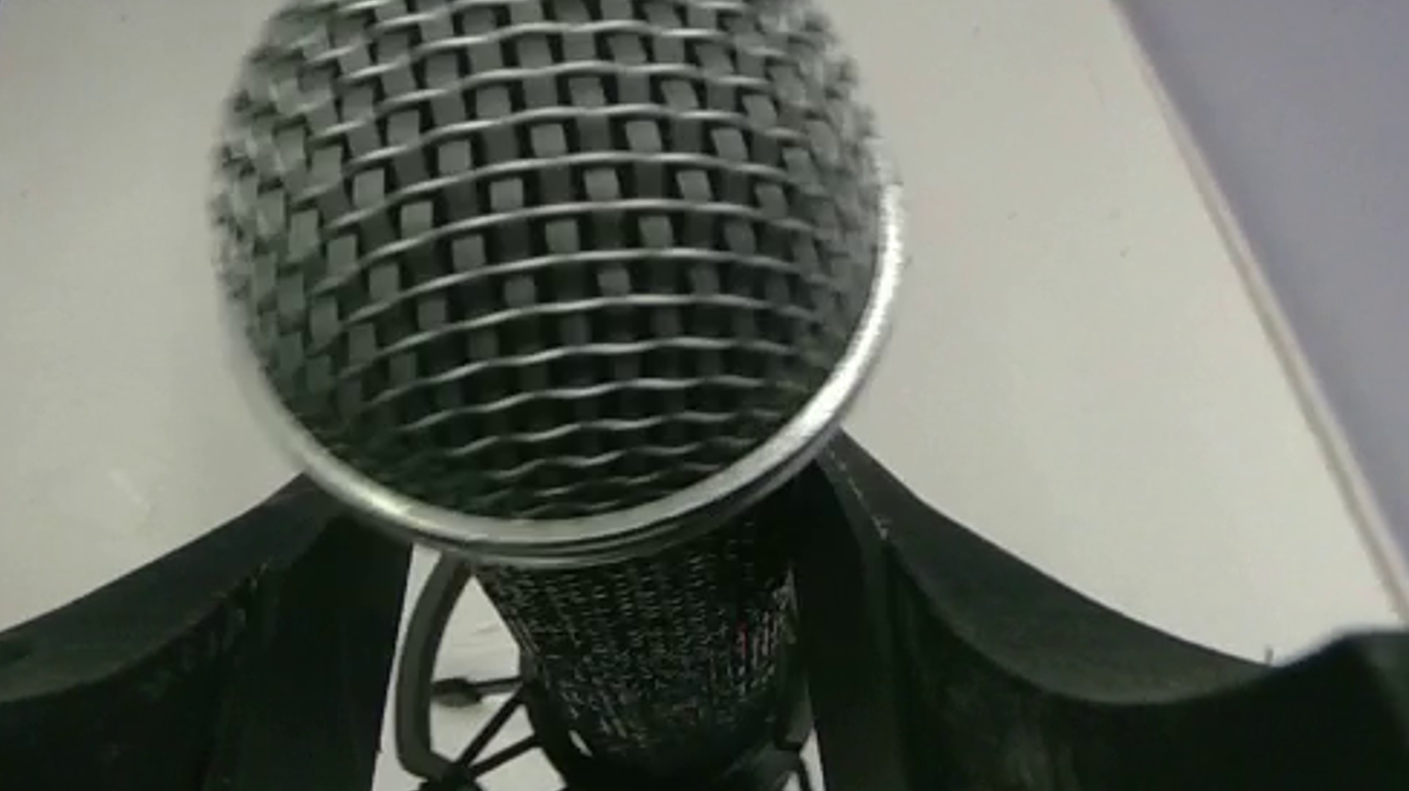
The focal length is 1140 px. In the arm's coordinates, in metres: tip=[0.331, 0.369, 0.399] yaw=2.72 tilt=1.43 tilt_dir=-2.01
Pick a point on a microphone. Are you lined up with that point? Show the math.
Microphone: at (558, 200)
Going straight down, the gripper lands at: (599, 441)
Error right in the image ≈ -0.009 m
Error up in the image ≈ -0.006 m (measured parallel to the ground, though from here the point appears above the landing spot)
Image right, in the arm's axes = (cos(yaw), sin(yaw)) = (cos(2.72), sin(2.72)) = (-0.912, 0.409)
Image up, in the arm's axes = (-sin(yaw), cos(yaw)) = (-0.409, -0.912)
Move = error right × image right + error up × image up = -0.009 × (-0.912, 0.409) + (-0.006) × (-0.409, -0.912) = (0.011, 0.002) m
New position = tip + move = (0.331, 0.369) + (0.011, 0.002) = (0.342, 0.371) m
Length of the move = √(0.011² + 0.002²) = 0.011 m
Lined up (within 0.02 m)? 0.011 < 0.02, so yes
